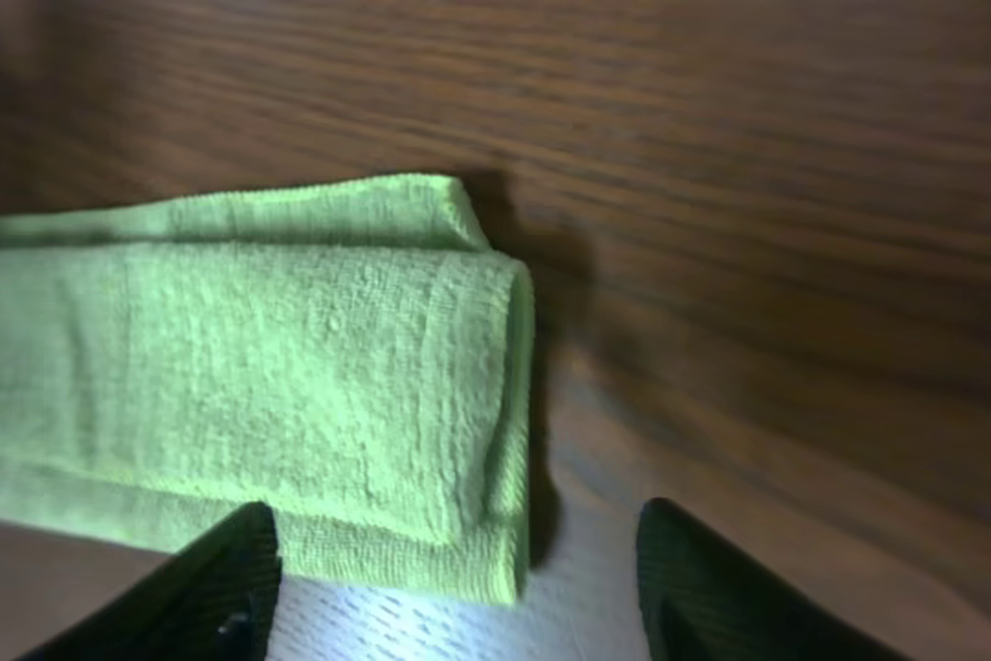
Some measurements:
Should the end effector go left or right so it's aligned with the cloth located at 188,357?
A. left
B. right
A
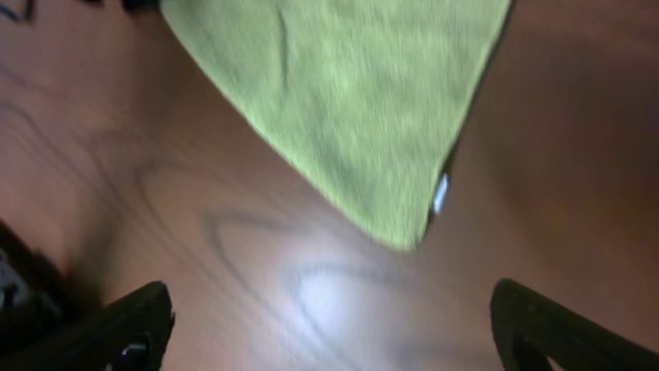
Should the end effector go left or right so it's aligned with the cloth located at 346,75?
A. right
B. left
A
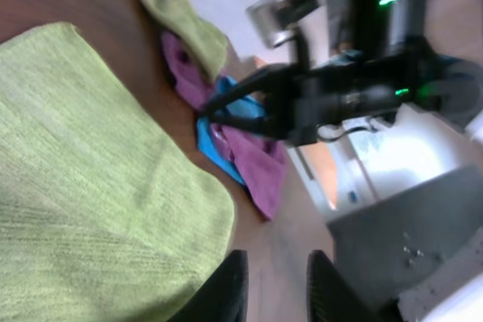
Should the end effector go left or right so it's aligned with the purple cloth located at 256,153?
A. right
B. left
B
